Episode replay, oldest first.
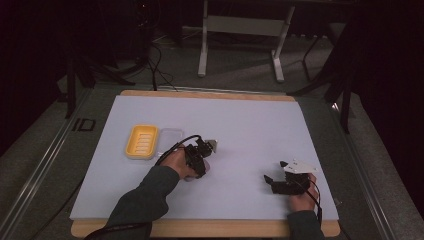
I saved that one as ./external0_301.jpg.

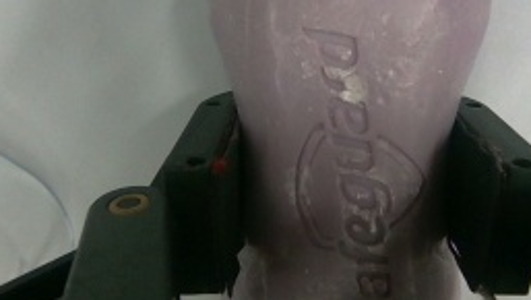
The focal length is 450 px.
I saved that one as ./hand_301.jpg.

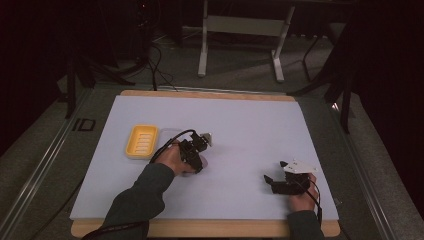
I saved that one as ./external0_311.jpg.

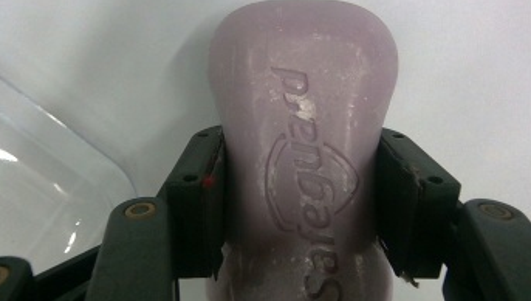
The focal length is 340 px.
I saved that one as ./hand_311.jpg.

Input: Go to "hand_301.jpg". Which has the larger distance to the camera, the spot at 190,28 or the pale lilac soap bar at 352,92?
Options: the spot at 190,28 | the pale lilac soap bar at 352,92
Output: the spot at 190,28
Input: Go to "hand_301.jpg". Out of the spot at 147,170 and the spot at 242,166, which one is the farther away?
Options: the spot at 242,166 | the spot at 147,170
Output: the spot at 147,170
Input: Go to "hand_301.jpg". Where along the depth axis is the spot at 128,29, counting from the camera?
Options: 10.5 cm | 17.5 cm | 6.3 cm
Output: 10.5 cm
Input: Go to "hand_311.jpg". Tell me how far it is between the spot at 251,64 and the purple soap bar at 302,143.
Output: 2.1 cm.
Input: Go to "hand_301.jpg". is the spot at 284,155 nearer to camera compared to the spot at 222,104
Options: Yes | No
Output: Yes
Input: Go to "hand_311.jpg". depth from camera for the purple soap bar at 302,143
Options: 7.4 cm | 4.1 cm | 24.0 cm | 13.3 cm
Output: 7.4 cm
